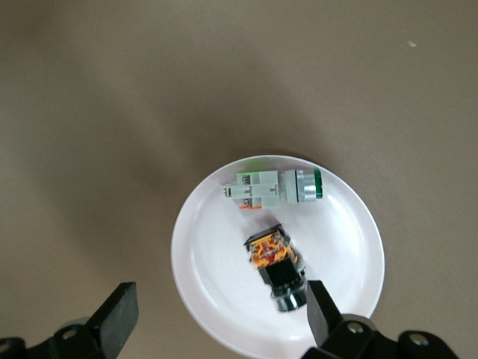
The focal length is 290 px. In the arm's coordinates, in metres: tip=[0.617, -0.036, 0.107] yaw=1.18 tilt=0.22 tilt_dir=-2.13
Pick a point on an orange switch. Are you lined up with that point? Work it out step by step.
Orange switch: at (275, 264)
Where the gripper would land: (249, 242)
Offset right in the image ≈ 0.023 m
Offset up in the image ≈ -0.016 m
Image right, in the arm's axes = (cos(yaw), sin(yaw)) = (cos(1.18), sin(1.18)) = (0.381, 0.925)
Image up, in the arm's axes = (-sin(yaw), cos(yaw)) = (-0.925, 0.381)
Move = offset right × image right + offset up × image up = 0.023 × (0.381, 0.925) + (-0.016) × (-0.925, 0.381) = (0.024, 0.015) m
Goal = tip + move = (0.617, -0.036) + (0.024, 0.015) = (0.641, -0.021) m
Distance to move = √(0.024² + 0.015²) = 0.028 m
Lined up (within 0.02 m)? 0.028 ≥ 0.02, so no
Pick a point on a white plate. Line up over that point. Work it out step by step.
White plate: at (210, 287)
Where the gripper would land: (249, 242)
Offset right in the image ≈ -0.042 m
Offset up in the image ≈ -0.053 m
Image right, in the arm's axes = (cos(yaw), sin(yaw)) = (cos(1.18), sin(1.18)) = (0.381, 0.925)
Image up, in the arm's axes = (-sin(yaw), cos(yaw)) = (-0.925, 0.381)
Move = offset right × image right + offset up × image up = -0.042 × (0.381, 0.925) + (-0.053) × (-0.925, 0.381) = (0.033, -0.059) m
Goal = tip + move = (0.617, -0.036) + (0.033, -0.059) = (0.650, -0.095) m
Distance to move = √(0.033² + (-0.059)²) = 0.068 m
Lined up before the move (within 0.02 m)? 0.068 ≥ 0.02, so no
